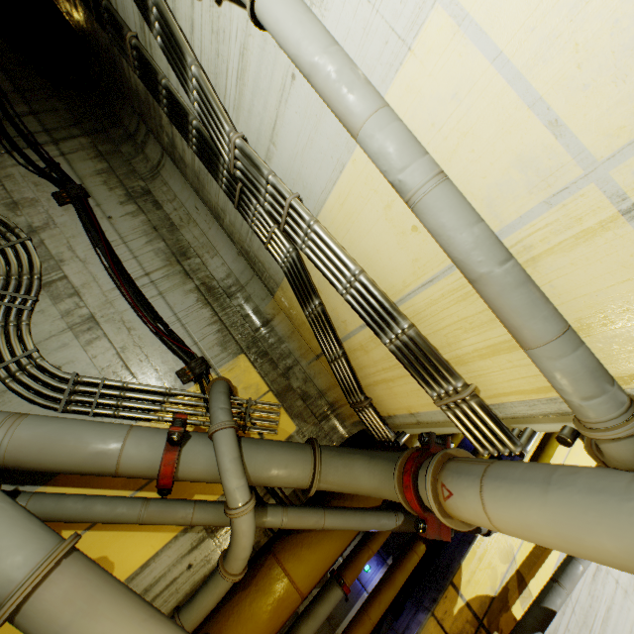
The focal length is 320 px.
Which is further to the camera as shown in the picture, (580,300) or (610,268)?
(580,300)

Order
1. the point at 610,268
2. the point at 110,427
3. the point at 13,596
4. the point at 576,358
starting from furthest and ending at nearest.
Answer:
the point at 110,427 → the point at 13,596 → the point at 576,358 → the point at 610,268

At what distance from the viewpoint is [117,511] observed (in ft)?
10.4

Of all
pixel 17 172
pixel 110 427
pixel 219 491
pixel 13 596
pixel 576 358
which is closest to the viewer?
pixel 576 358

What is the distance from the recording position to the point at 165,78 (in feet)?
11.5

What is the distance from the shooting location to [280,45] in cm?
188

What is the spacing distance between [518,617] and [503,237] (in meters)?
5.87

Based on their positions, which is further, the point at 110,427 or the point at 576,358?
the point at 110,427

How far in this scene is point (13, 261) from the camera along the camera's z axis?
153 inches

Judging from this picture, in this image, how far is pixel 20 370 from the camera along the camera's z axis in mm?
3557

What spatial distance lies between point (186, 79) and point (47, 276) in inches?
117

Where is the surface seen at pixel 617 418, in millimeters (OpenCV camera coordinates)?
(1475, 498, 1556)

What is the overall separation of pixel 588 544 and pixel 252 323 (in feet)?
13.2

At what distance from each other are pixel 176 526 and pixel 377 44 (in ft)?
15.5

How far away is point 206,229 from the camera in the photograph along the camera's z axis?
481 cm

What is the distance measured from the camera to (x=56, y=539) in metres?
2.52

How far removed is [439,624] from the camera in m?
4.20

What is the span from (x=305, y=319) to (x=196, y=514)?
2.48 metres

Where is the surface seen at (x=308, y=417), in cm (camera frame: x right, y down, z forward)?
(-12, 144, 454)

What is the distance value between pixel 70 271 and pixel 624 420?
548cm

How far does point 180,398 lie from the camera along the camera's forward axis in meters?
4.00

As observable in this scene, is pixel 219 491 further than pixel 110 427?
Yes

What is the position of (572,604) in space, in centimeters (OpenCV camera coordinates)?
(397, 448, 493)
